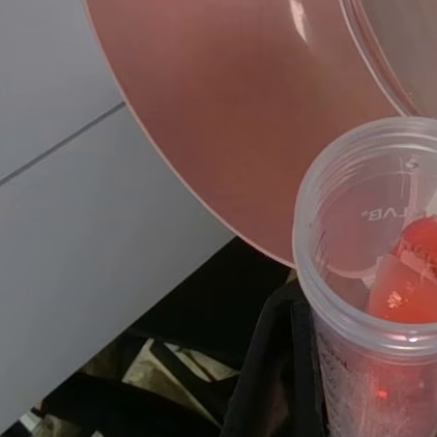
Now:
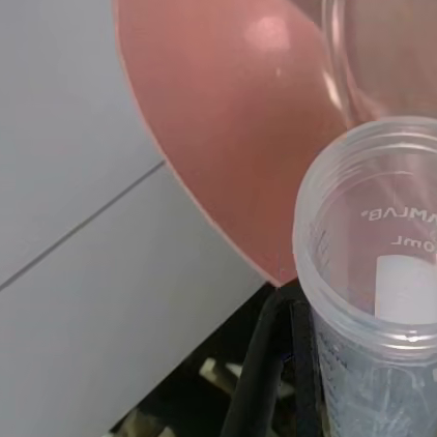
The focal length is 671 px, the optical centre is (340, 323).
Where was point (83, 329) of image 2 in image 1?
[17, 287]
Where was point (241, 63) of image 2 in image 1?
out of view
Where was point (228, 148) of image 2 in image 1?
[188, 84]
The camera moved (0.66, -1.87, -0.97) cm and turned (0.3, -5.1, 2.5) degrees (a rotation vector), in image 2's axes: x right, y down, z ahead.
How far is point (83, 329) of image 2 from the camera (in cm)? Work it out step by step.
Same point in image 1: (17, 287)
Lens distortion: small
With the camera's turn undone = (17, 287) rotated by (-0.3, 5.1, -2.5) degrees = (87, 304)
Disparity in y = 304 − 329 = -25 px
Pixels from centre = 304 − 323 = -19 px
Depth = (focal length × move down − pixels from centre × move ahead) ÷ disparity = (671 × (-1.87) − (-19) × (-0.97)) ÷ (-25) = (-1254.77 − 18.43) ÷ (-25) = -1273.2 ÷ (-25) = 50.9 cm
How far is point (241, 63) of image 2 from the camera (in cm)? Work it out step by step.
Same point in image 1: out of view, so can't triangulate
Estimated depth ≈ 27.2 cm
